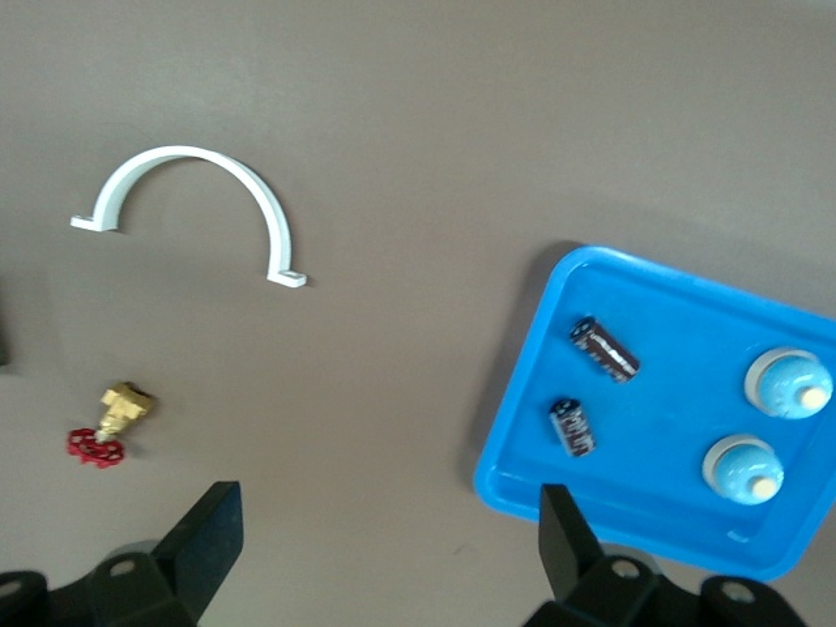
1. Teleop question: on the wrist feed, do I drive up or down to aim at the blue tray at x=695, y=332?
up
2. Where does the blue tray sit laterally compared with the fingertips (metres)?
0.260 metres right
3. the 3d offset from hand to the dark brown cylindrical capacitor at x=588, y=333 in hand frame
Report lengths in metres.
0.153 metres right, 0.026 metres up, 0.274 metres forward
4. How far forward along the gripper's pointing direction does the blue tray sit relative to the gripper's fingertips (metres)?
0.301 metres
